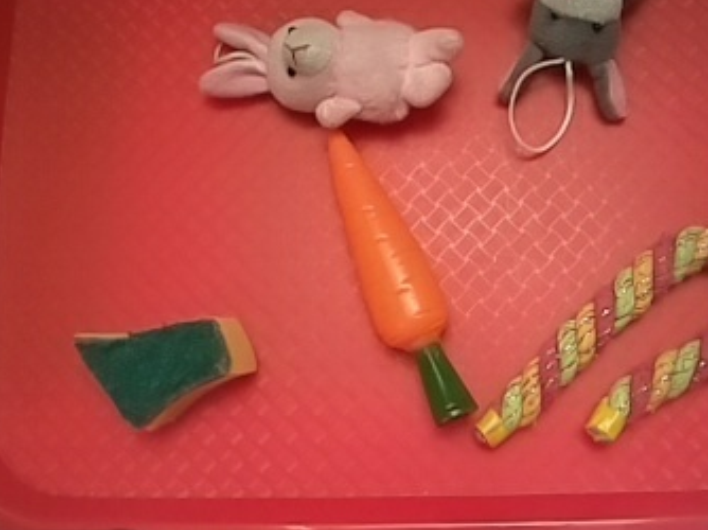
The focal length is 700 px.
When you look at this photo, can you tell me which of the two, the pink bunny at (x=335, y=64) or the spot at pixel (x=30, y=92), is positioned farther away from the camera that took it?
The spot at pixel (x=30, y=92)
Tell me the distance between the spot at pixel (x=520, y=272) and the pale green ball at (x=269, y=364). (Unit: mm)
Not in frame
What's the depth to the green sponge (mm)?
About 277 millimetres
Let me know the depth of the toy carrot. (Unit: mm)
About 280 millimetres
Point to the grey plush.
(x=583, y=3)
